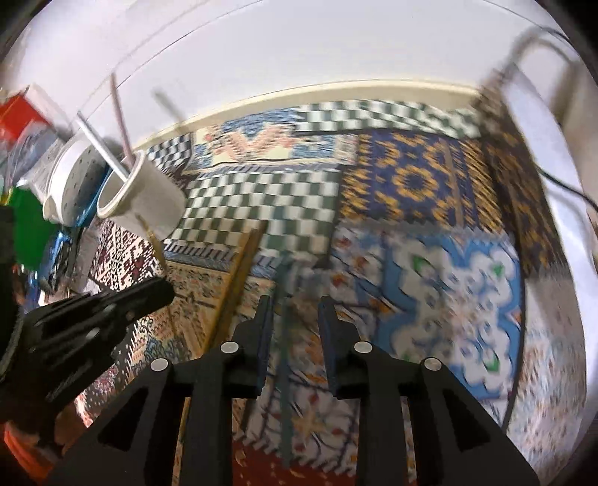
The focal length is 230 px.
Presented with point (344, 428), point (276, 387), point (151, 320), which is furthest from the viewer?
point (151, 320)

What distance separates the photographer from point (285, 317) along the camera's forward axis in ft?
0.59

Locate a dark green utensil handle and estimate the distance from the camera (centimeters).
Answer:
(285, 374), 15.9 centimeters

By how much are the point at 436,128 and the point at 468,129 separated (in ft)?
0.14

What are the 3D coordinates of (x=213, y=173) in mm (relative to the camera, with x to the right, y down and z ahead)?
(-106, -97, 281)

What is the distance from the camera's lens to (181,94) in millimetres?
259

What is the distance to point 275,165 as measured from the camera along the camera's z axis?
0.25 metres

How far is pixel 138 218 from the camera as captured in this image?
0.21 metres

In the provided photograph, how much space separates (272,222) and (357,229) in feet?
0.26

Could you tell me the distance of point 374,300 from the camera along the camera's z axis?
0.527 ft

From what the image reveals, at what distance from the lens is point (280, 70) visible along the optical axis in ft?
0.72

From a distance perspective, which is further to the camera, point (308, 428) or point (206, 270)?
point (206, 270)

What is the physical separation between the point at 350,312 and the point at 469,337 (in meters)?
0.10

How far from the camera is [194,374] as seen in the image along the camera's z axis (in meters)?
0.07

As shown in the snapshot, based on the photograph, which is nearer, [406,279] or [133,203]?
[406,279]

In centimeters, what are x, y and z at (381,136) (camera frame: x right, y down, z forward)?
(9.7, -12.2, 22.0)

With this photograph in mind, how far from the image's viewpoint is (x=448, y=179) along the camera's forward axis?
0.18m

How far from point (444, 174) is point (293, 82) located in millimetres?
207
